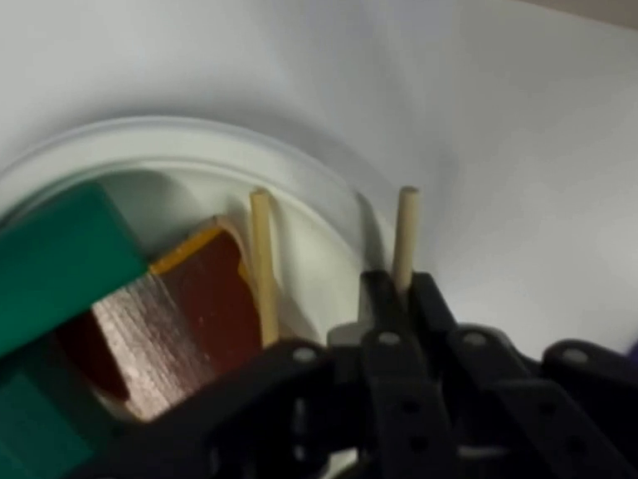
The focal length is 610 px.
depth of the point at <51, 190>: 168 millimeters
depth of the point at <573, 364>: 120 millimeters
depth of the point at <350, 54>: 174 millimeters
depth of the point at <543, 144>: 188 millimeters
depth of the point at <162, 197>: 177 millimeters
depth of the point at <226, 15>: 168 millimeters
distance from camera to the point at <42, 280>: 151 millimeters
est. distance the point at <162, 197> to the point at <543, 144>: 115 millimeters
